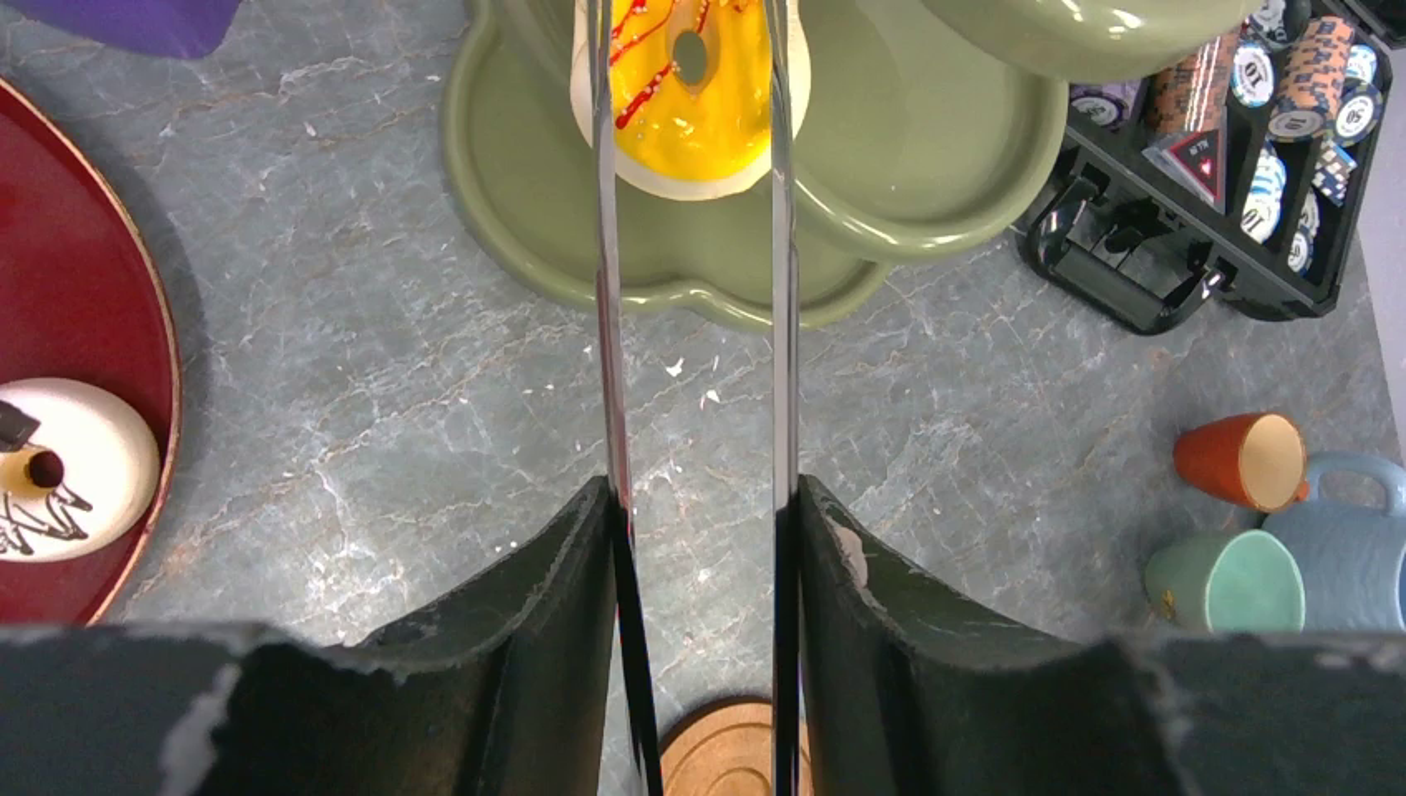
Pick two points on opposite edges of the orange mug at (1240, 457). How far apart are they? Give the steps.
Physical span ≈ 5.8 cm
Opposite edges: (1240, 415), (1240, 504)
Span in the image = 504 − 415 = 89 px
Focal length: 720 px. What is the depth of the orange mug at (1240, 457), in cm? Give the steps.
Distance = focal length × physical span / span in the image = 720 × 5.8 / 89 = 46.9 cm
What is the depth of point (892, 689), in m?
0.061
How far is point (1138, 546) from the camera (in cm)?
48.9
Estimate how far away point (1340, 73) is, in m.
0.461
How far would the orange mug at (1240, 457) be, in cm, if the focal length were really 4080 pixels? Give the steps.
Distance = focal length × physical span / span in the image = 4080 × 5.8 / 89 = 265.9 cm
